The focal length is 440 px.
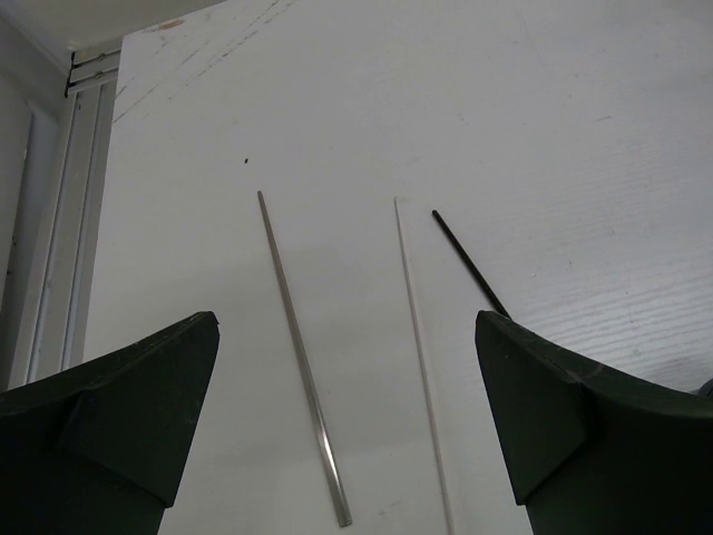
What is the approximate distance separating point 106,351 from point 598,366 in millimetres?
316

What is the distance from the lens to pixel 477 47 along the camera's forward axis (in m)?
0.352

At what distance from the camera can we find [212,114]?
0.385m

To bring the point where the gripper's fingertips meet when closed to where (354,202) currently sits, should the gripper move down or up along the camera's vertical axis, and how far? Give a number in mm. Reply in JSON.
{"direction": "up", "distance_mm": 68}

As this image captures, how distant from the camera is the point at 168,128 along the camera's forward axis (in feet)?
1.276

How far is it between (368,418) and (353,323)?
5.8 centimetres

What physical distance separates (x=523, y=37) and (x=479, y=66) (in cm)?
4.4

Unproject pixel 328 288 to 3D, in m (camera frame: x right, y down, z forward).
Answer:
(-0.021, 0.009, 0.291)

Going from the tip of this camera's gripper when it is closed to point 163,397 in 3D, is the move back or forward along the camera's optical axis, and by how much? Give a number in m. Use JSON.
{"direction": "back", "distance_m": 0.041}

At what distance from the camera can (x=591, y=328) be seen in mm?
245

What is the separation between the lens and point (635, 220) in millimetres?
266

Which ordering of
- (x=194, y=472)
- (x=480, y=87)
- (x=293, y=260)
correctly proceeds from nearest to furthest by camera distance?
(x=194, y=472), (x=293, y=260), (x=480, y=87)

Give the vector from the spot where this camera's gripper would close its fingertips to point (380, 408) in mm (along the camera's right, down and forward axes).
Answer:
(18, 61, 102)

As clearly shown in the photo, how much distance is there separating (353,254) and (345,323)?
4.9cm

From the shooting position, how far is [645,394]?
7.5 cm

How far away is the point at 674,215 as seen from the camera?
0.861ft

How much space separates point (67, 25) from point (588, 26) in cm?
53.1

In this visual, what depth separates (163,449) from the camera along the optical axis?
0.355 ft

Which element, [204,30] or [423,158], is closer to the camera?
[423,158]

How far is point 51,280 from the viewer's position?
14.42 inches

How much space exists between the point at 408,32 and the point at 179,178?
23.3 centimetres

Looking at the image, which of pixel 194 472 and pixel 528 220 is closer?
pixel 194 472

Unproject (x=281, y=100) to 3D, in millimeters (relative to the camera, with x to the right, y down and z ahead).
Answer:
(-67, -149, 373)

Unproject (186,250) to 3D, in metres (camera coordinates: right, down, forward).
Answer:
(-0.131, -0.018, 0.328)

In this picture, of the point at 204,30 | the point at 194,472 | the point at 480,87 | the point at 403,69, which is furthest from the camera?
the point at 204,30

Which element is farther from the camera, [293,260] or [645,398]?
[293,260]

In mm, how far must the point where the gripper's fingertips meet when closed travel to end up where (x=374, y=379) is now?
120
